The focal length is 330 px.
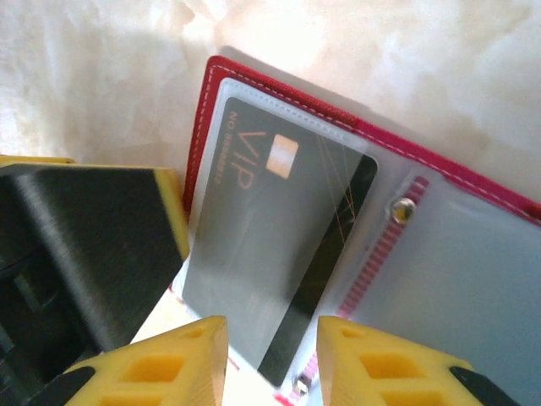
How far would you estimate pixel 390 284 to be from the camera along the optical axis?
9.4 centimetres

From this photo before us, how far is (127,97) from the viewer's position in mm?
157

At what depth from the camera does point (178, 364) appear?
0.225 feet

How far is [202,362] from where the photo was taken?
0.067 metres

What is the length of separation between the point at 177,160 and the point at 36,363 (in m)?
0.086

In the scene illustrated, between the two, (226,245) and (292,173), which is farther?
(226,245)

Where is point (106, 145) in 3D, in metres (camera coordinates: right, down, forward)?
(-0.087, -0.033, 0.175)

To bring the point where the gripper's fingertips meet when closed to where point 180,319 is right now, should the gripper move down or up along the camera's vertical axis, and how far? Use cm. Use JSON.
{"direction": "down", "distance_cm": 2.0}

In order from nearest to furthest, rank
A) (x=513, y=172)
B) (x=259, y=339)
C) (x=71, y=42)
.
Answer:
1. (x=513, y=172)
2. (x=259, y=339)
3. (x=71, y=42)

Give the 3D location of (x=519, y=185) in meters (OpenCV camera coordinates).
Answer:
(0.055, -0.005, 0.073)

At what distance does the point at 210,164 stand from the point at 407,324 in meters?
0.087

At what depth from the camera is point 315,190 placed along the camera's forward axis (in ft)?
0.339

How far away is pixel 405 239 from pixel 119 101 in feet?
0.474

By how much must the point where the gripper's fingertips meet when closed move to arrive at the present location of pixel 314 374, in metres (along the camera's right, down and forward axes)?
(0.015, 0.024, 0.023)

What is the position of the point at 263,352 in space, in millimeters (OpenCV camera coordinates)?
(-3, 57, 130)

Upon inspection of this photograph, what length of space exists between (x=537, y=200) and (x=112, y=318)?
0.112 metres

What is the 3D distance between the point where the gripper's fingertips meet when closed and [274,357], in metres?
0.040

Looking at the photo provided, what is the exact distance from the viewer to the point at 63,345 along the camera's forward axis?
0.090 m

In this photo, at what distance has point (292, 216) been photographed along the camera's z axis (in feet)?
0.362

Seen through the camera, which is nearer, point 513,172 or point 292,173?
point 513,172

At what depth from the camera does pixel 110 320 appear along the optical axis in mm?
95

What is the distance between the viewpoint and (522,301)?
0.249 ft

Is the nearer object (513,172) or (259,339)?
(513,172)

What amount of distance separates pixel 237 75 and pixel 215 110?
0.015 metres

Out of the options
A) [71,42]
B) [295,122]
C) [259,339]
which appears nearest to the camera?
[295,122]

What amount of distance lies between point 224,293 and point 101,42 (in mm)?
135

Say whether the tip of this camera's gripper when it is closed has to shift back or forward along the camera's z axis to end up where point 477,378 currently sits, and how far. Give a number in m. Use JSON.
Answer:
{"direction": "back", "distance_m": 0.033}
